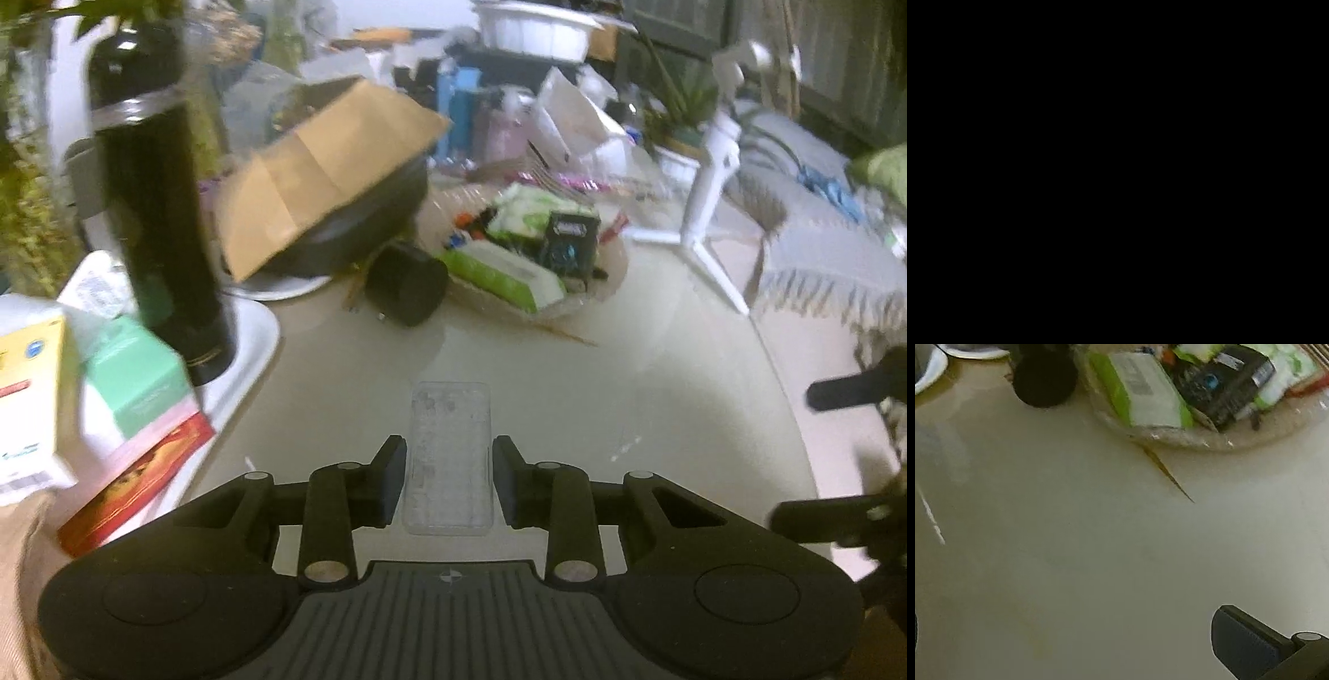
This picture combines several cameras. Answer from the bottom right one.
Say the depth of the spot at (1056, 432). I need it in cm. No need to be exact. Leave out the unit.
36
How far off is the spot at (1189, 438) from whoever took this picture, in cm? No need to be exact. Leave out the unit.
34
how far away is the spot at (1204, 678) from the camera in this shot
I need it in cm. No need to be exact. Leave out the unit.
23
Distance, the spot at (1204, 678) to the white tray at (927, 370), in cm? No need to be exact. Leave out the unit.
39
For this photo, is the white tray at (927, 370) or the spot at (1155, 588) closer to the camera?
spot at (1155, 588)
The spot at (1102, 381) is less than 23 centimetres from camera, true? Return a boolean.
false
